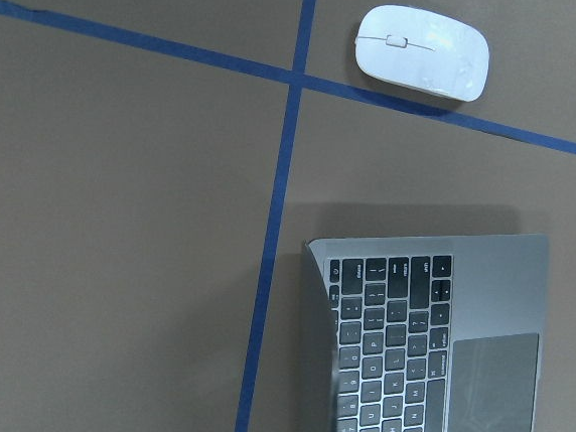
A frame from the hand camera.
Which of point (82, 276) and point (469, 412) is the camera farther from? Tell me briefly. Comparing how far point (82, 276) and point (469, 412) are from the camera, the farther is point (469, 412).
Say the depth of point (332, 241). [millimetres] Tell me briefly. Point (332, 241) appears at a camera distance of 330 mm.
How far does point (469, 412) sit from point (82, 276), in millimetres? Tell me briefly. Measured in 3D, the distance from point (82, 276) to point (469, 412) is 311 mm.
Estimate how far from the lens point (292, 202) is. [millimetres] Tell me briefly. Point (292, 202) sits 354 mm from the camera.
Give me the range from the camera to point (306, 294). [millimetres] Tell me briefly. Point (306, 294) sits 328 mm from the camera.
